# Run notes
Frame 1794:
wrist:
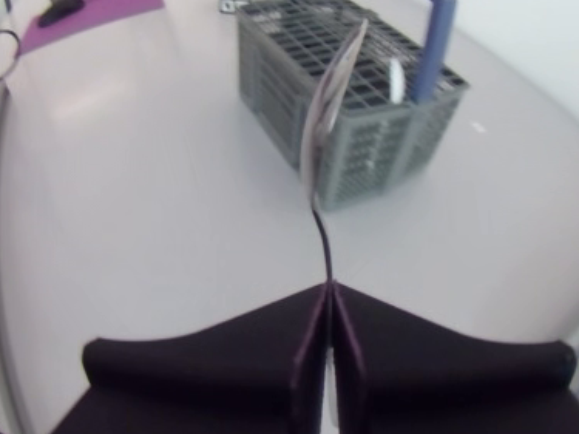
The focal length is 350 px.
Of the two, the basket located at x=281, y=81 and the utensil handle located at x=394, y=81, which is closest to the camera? It's the utensil handle.
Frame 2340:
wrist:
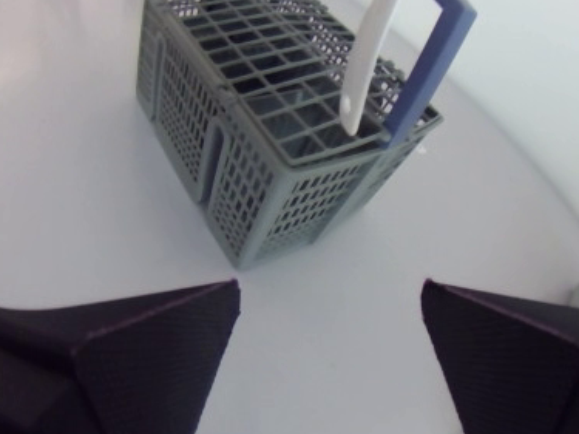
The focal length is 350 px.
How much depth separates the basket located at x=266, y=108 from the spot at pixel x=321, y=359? By about 5 cm.
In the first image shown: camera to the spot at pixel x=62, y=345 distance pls 24 cm or so.
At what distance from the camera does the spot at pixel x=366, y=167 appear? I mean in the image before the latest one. 30 cm or so.
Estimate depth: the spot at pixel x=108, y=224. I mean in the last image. I'd say 23 cm.
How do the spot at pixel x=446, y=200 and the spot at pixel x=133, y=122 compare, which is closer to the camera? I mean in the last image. That's the spot at pixel x=133, y=122.
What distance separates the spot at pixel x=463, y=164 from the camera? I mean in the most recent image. It's roughly 43 cm from the lens.
